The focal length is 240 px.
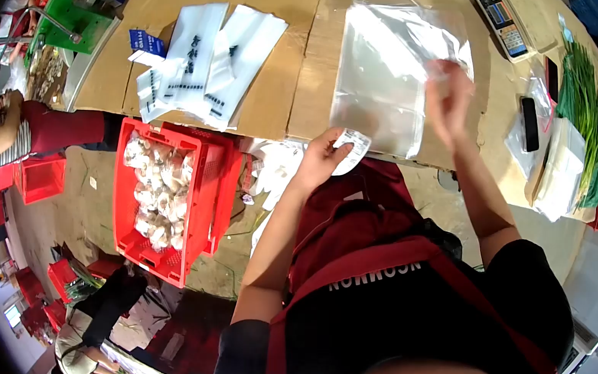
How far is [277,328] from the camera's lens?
8.81 inches

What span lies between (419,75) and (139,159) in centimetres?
97.4

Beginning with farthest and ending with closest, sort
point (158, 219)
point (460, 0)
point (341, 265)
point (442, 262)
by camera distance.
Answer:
point (158, 219)
point (460, 0)
point (341, 265)
point (442, 262)

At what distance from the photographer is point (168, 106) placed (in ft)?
1.60

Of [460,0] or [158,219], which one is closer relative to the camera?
[460,0]

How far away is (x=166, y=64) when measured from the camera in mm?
468

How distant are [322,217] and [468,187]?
0.32 meters

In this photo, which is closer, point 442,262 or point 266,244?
point 442,262

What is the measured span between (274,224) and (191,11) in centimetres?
57.0

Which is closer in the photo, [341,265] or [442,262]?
[442,262]

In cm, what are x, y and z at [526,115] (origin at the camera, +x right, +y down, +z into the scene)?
(65.7, -19.9, 41.5)

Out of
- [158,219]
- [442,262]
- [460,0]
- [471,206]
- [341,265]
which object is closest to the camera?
[442,262]

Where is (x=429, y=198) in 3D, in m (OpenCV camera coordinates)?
(0.886, 0.091, 1.427)

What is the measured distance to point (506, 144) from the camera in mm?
463

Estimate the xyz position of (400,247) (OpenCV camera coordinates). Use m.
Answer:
(0.117, 0.072, 0.252)

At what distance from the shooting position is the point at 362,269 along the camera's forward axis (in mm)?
244

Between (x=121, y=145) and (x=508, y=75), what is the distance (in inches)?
55.27

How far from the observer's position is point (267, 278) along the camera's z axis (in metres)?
0.38

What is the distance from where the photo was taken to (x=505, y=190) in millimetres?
491

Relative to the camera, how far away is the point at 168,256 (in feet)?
3.17

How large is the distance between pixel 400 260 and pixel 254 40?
0.50 metres

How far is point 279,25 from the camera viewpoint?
0.43m

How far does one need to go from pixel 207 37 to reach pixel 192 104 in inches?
6.52
